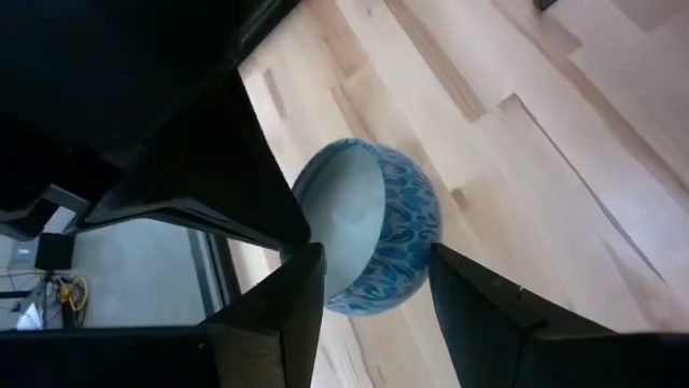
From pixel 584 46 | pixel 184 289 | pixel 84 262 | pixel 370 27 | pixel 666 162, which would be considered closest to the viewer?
pixel 666 162

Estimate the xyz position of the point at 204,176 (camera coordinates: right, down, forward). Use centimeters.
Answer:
(-4.3, -0.6, 10.3)

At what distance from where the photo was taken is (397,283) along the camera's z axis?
0.339 ft

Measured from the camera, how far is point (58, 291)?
2.272m

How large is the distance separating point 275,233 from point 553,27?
0.290 m

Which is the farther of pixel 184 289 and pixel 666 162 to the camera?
pixel 184 289

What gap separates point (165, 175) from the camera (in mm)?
92

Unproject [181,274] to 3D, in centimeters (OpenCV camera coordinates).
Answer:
(-88.9, 40.9, 185.4)

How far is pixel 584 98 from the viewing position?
0.855ft

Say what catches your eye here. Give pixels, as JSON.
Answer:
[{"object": "blue patterned bowl", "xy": [371, 231]}]

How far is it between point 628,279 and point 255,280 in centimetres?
35.0

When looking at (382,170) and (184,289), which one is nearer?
(382,170)

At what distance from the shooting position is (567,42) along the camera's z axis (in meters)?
0.273

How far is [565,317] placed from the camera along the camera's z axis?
0.208 feet

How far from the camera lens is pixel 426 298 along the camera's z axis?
29.9 cm

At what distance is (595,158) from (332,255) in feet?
0.745

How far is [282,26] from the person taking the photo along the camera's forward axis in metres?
0.463

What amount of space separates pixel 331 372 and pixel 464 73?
0.308m
